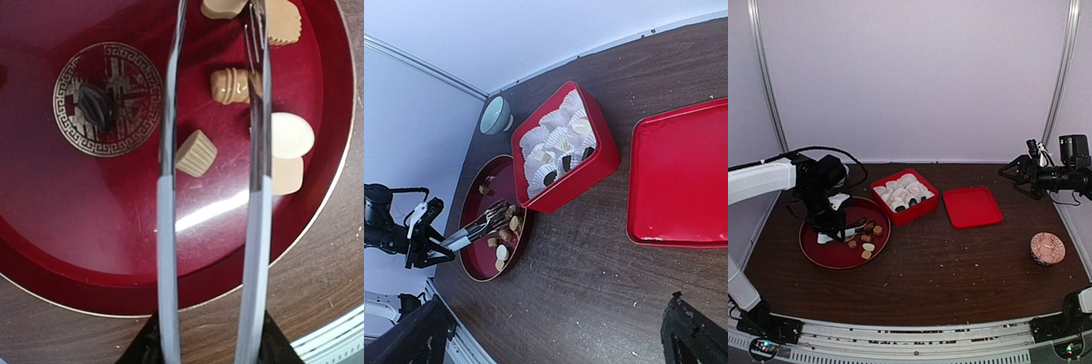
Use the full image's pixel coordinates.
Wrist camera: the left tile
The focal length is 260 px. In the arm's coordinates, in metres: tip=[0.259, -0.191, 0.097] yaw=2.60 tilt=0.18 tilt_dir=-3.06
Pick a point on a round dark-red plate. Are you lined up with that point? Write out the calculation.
Round dark-red plate: at (49, 227)
Spot straight below the gripper: (192, 226)
Offset right in the image ≈ -0.107 m
Offset up in the image ≈ 0.002 m
Image right, in the arm's axes = (cos(yaw), sin(yaw)) = (cos(2.60), sin(2.60)) = (-0.857, 0.516)
Image up, in the arm's axes = (-sin(yaw), cos(yaw)) = (-0.516, -0.857)
Move = offset right × image right + offset up × image up = -0.107 × (-0.857, 0.516) + 0.002 × (-0.516, -0.857) = (0.091, -0.057) m
Goal = tip + move = (0.259, -0.191) + (0.091, -0.057) = (0.350, -0.248) m
Length of the move = √(0.091² + (-0.057)²) = 0.107 m
Lined up (within 0.02 m)? 0.107 ≥ 0.02, so no
